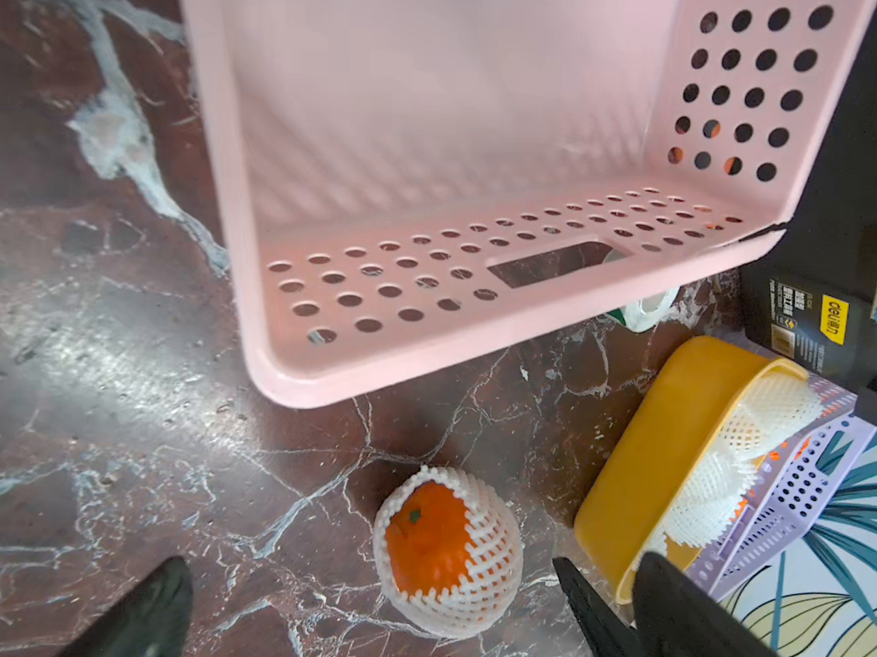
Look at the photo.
**sideways move needed to align with the yellow label seen at (833, 326)?**
32.9 centimetres right.

**How far must the end effector move forward until its tips are level with the yellow label seen at (833, 326)?**
24.6 centimetres.

